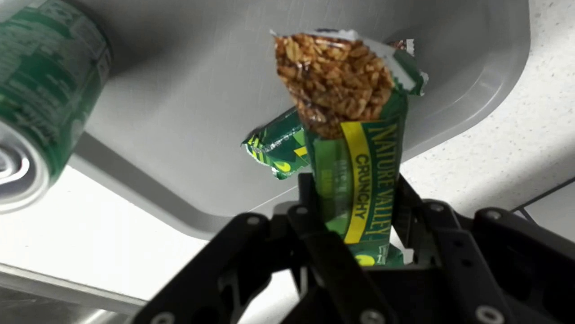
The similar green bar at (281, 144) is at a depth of twenty-three centimetres.
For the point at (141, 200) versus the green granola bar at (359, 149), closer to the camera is the green granola bar at (359, 149).
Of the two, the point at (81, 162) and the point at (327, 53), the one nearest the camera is the point at (327, 53).
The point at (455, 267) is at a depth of eight centimetres.
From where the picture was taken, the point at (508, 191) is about thirty-six centimetres away.
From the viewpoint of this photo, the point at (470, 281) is eight centimetres away.
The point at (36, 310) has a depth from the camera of thirty-nine centimetres.
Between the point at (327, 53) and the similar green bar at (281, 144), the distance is twelve centimetres.
